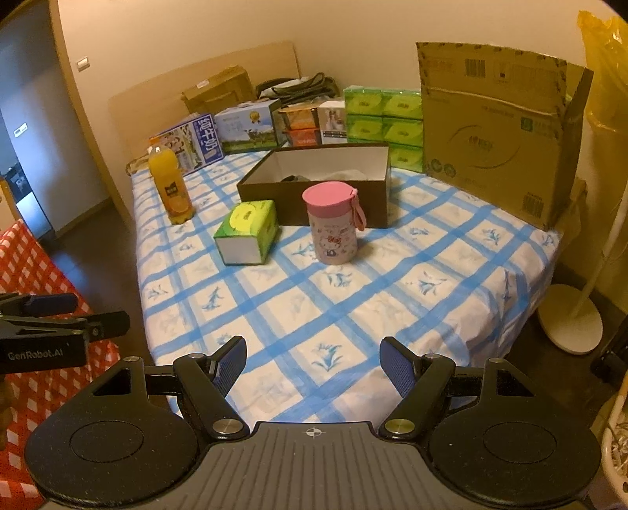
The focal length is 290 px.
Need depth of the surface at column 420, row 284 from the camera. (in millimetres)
I'd say 494 millimetres.
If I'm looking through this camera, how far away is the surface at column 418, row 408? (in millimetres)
64 millimetres, roughly.
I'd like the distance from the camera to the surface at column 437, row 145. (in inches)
27.5 inches, roughly.
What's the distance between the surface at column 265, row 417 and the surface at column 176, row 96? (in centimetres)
About 193.5 centimetres apart.
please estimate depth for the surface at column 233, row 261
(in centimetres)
Around 61.1 centimetres.
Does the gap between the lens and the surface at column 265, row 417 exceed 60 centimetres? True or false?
false
